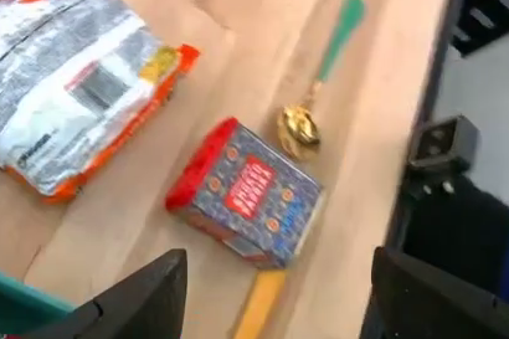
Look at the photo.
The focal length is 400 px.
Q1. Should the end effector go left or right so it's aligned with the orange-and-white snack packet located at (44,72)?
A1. Left

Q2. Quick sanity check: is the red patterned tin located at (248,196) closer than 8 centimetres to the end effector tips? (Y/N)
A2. N

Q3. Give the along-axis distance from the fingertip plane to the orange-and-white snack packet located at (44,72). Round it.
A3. 12 centimetres

